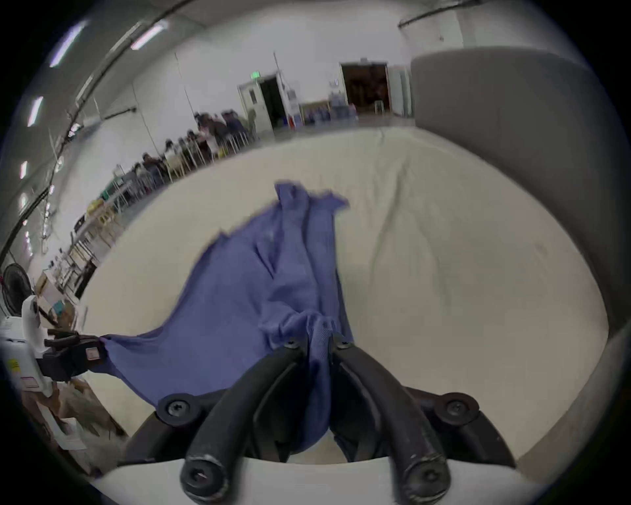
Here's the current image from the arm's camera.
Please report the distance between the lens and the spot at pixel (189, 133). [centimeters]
443.2
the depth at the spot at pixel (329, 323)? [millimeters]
213
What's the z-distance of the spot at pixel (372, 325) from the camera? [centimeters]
20.9
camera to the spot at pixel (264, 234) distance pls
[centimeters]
35.3
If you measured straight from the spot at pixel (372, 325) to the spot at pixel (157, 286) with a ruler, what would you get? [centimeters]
46.9
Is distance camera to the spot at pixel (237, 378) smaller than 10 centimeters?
no
